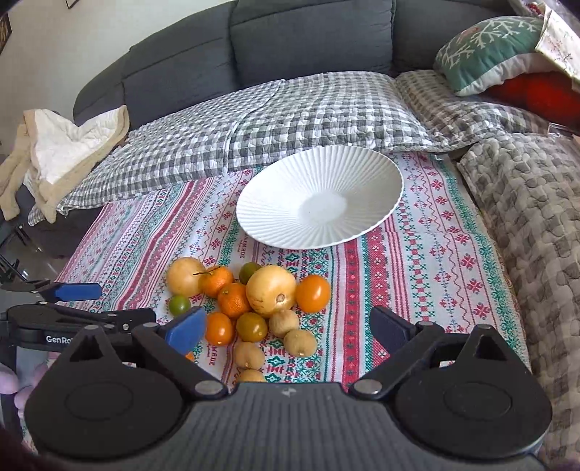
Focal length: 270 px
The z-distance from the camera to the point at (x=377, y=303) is 0.240 metres.
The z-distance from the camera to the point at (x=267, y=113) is 0.526 metres.
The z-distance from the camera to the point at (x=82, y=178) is 0.822 metres.
